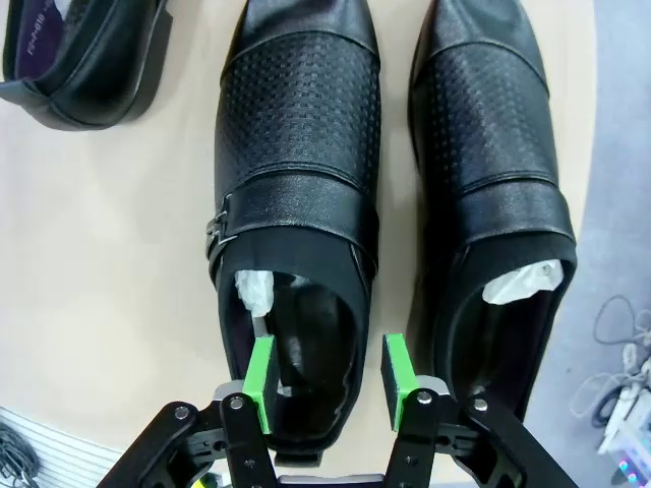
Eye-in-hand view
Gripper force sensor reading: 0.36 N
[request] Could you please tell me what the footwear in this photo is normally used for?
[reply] It is worn on the feet to protect them while walking.
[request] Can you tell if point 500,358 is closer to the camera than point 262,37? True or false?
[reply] false
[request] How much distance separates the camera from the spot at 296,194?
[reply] Maybe 0.136 m.
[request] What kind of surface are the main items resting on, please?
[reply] A smooth, light beige surface
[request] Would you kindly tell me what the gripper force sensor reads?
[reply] 0.36 N
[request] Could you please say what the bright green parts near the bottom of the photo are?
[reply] Gripper finger pads
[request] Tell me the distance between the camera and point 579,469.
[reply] Point 579,469 sits about 1.540 m away.
